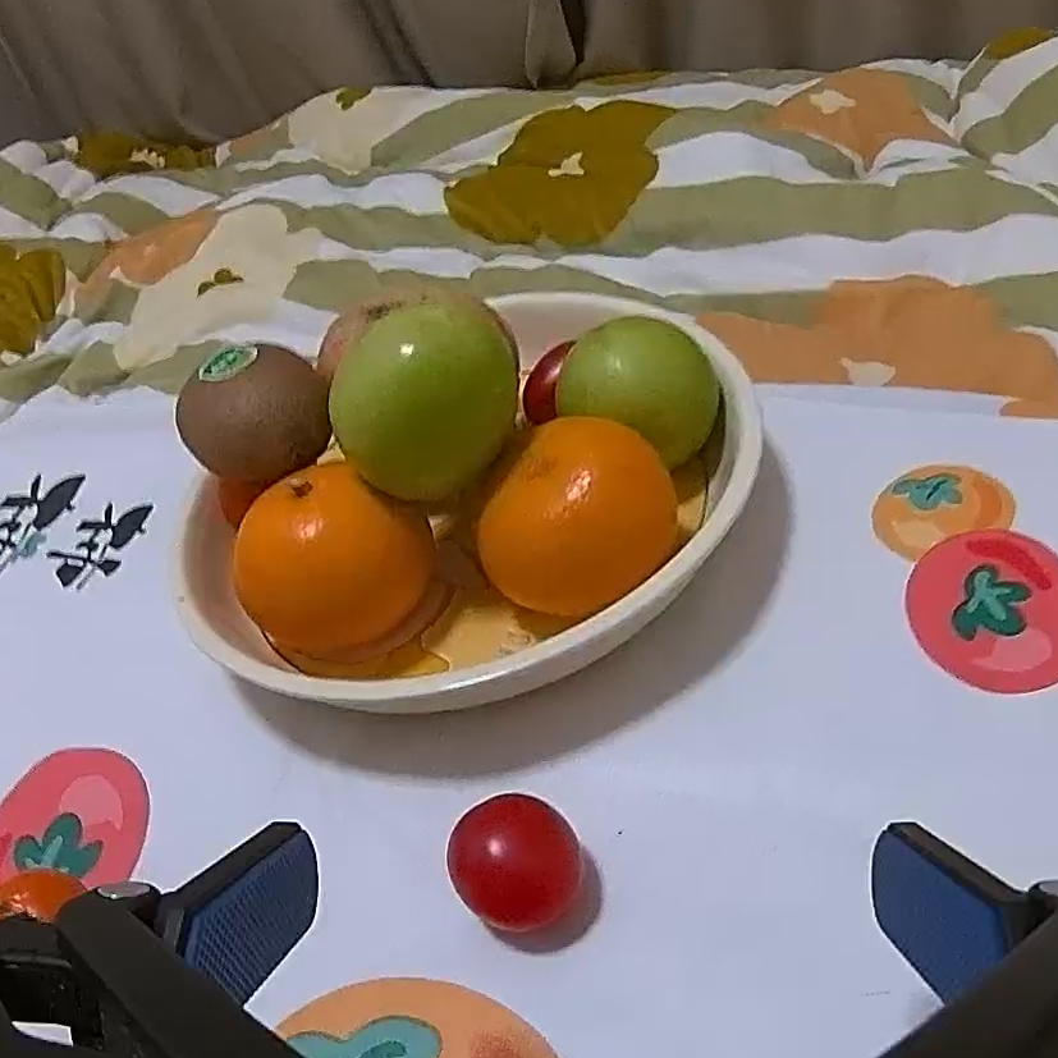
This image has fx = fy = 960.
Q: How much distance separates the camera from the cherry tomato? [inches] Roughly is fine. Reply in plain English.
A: The distance from the camera to the cherry tomato comes out to 8 inches.
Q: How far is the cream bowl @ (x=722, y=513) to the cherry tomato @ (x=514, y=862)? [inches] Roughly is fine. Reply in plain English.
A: The segment joining the cream bowl and the cherry tomato has a length of 4 inches.
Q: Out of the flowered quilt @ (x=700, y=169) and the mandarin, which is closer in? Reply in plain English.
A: Of the flowered quilt and the mandarin, nearest the camera position is the mandarin.
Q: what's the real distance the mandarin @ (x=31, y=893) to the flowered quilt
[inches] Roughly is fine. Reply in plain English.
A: The distance from the mandarin to the flowered quilt is 31 inches.
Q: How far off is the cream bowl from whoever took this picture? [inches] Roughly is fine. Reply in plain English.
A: From the lens, the cream bowl is about 10 inches away.
